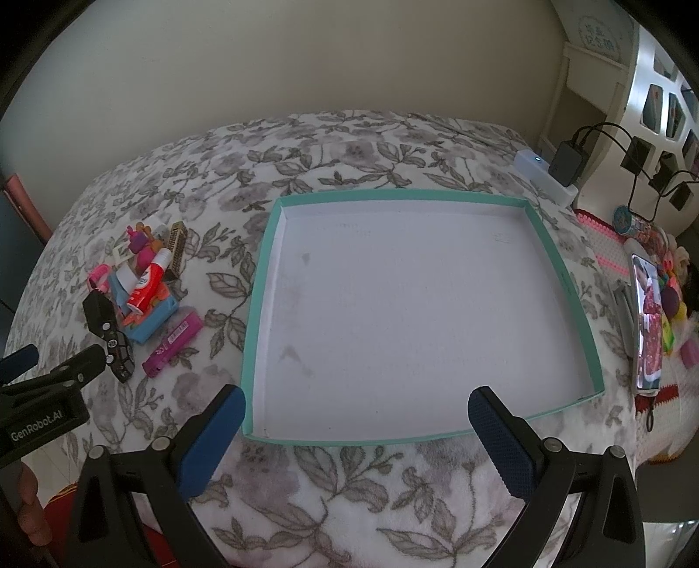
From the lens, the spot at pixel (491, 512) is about 140 mm away.
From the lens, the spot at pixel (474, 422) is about 99 mm away.
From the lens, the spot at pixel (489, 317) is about 216 mm away.
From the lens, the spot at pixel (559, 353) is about 195 mm away.
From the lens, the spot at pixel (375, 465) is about 167 mm away.
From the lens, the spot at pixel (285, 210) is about 271 mm away.
